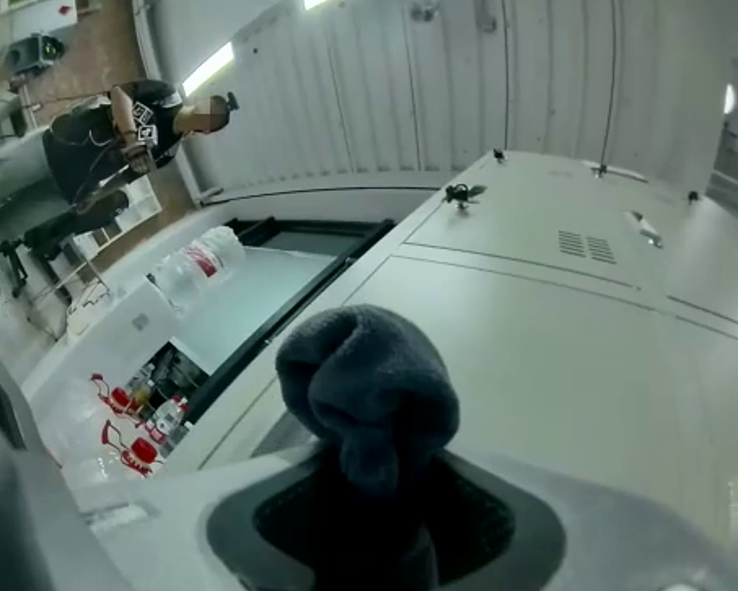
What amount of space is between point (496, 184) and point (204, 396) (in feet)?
4.445

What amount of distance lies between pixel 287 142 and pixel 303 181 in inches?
20.06

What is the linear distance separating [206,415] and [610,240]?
459 mm

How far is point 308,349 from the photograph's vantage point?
0.257ft

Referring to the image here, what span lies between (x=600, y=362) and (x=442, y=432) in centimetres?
13.9

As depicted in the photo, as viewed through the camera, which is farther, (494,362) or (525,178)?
(525,178)

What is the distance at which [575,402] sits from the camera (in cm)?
10.6

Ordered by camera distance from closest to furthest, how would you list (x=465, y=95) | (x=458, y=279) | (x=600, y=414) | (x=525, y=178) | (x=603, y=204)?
(x=600, y=414) → (x=458, y=279) → (x=603, y=204) → (x=525, y=178) → (x=465, y=95)

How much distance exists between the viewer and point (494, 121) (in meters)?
1.529

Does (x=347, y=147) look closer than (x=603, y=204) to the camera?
No

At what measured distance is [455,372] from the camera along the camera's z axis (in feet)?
0.470

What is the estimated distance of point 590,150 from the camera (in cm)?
123.9

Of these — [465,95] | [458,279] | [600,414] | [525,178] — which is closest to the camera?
[600,414]

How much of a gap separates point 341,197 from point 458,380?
2.511m

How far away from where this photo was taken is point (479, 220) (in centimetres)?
31.3

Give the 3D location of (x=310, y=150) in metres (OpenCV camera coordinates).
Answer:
(-0.670, -1.621, 2.555)

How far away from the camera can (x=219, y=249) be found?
1160 mm

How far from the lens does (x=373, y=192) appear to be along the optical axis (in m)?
2.185

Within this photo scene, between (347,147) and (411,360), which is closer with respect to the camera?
(411,360)

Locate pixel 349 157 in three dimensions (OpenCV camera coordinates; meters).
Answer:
(-0.216, -1.423, 2.381)

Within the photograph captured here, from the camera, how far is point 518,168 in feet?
1.793

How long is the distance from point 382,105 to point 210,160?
3.226 metres

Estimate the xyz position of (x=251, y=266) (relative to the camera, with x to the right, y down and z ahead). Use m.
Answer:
(-1.132, -0.292, 2.286)
